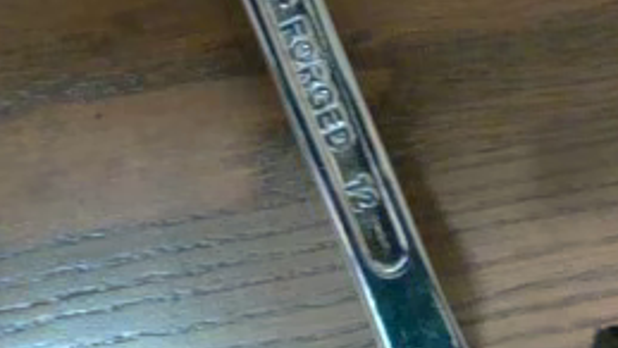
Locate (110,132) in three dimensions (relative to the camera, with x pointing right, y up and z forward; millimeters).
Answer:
(-28, 6, 108)

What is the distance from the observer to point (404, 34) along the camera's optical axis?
0.366 ft

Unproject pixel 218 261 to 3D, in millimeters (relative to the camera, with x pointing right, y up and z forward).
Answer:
(-14, -13, 116)

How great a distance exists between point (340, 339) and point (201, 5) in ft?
0.180

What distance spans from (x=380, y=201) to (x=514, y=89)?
1.11 inches

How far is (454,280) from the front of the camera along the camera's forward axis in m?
0.123

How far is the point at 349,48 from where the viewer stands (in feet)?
0.363

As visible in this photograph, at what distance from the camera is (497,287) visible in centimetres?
12.4

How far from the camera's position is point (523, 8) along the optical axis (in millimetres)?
114

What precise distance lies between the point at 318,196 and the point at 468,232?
24mm

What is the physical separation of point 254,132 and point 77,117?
0.025m

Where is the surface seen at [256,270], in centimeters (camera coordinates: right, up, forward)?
(-0.8, -1.4, 11.7)

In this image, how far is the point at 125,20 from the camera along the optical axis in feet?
0.341

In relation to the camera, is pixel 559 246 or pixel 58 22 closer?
pixel 58 22

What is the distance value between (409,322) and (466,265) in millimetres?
19

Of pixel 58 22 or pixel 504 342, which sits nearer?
pixel 58 22

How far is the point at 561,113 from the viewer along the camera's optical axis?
11.9 centimetres

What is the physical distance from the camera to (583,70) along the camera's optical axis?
0.118 meters

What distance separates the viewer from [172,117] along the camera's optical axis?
0.357 feet

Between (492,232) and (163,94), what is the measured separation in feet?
0.176
